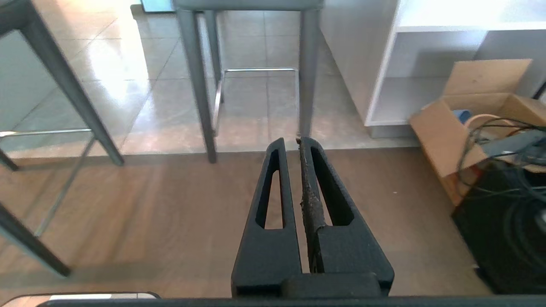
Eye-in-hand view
Which of the surface at (436,36) and the surface at (375,193) is at the front, depth-wise?
the surface at (375,193)

How big is the depth gap between the surface at (397,130) and the surface at (469,95)? In centimetres, please. No need to be exact.
15 cm

Between the surface at (436,36) and the surface at (293,74), what's the distance? In centimetres, please. No need to be exact.
68 cm

